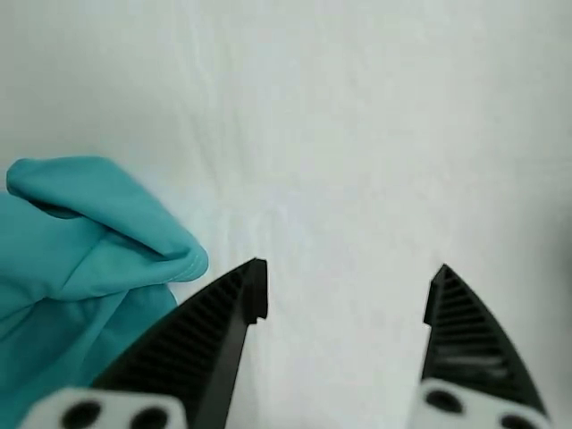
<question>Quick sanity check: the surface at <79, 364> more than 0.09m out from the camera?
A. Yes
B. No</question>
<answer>A</answer>
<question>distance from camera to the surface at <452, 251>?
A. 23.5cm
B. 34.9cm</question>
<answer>A</answer>
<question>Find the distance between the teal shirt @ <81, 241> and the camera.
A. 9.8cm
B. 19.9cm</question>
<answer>B</answer>
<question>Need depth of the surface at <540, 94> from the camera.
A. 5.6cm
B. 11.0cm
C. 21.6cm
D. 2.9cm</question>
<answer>C</answer>
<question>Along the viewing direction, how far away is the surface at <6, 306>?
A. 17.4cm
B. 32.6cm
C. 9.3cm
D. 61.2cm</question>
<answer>A</answer>
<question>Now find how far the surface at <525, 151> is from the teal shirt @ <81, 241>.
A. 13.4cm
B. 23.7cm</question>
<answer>B</answer>
